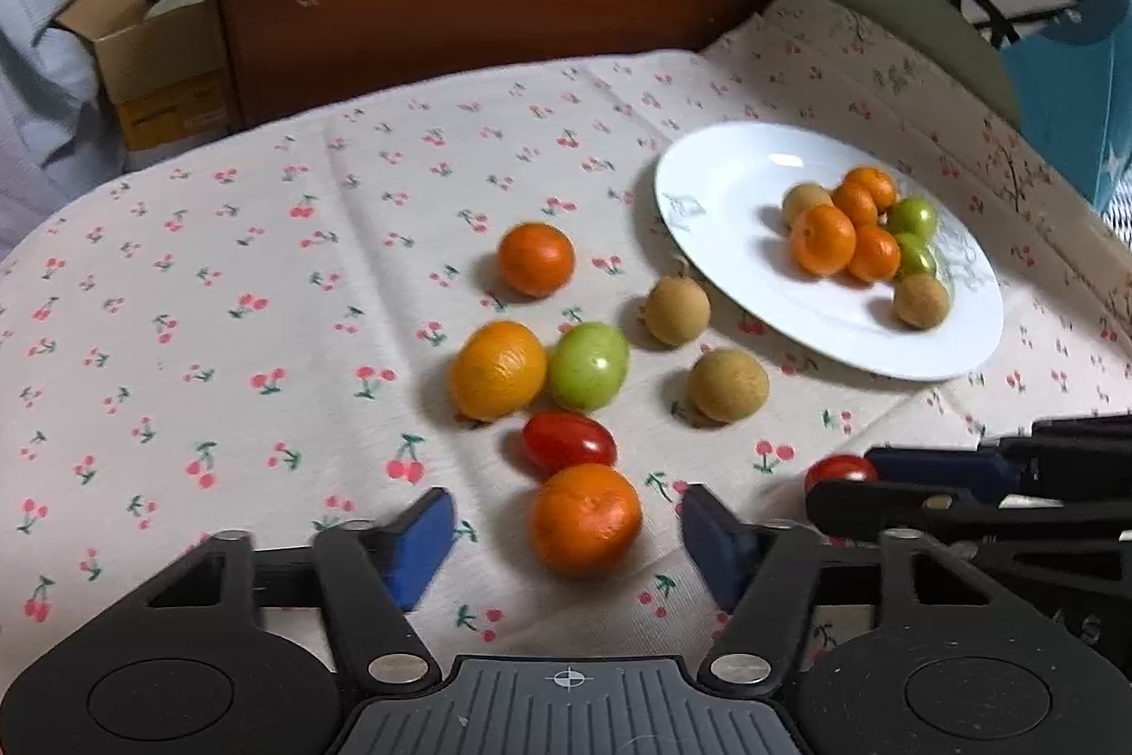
What 3D move in camera directions (left/right, up/down, forward/back) takes the green fruit at (590, 365) to the position of the paler orange at (497, 369)? Give it in centimetres.

3 to the left, 0 down, 1 back

Should the orange mandarin go down or up in the frame in order to reach the green fruit at (590, 365)?

up

Is the width of the orange mandarin under 7.9 cm?

yes

